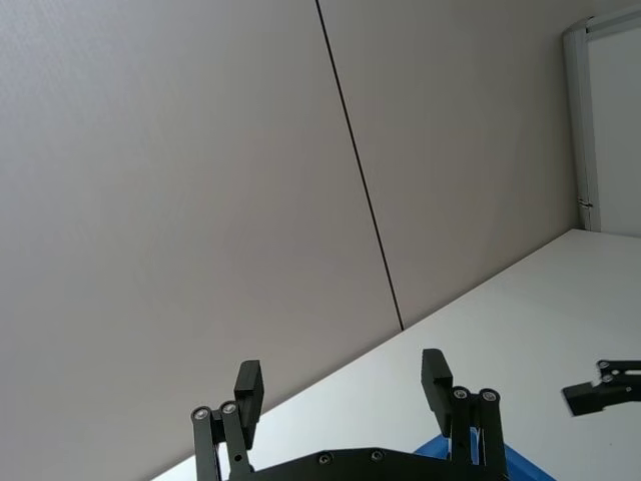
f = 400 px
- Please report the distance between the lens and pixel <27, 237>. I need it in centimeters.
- 38.8 cm.
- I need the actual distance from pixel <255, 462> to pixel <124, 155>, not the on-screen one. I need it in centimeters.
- 36.3 cm.
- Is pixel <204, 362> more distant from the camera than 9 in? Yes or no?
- Yes.
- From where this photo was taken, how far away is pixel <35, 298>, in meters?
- 0.399 m.
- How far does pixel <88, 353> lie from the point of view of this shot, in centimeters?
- 42.2 cm.
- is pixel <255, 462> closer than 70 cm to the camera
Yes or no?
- Yes.
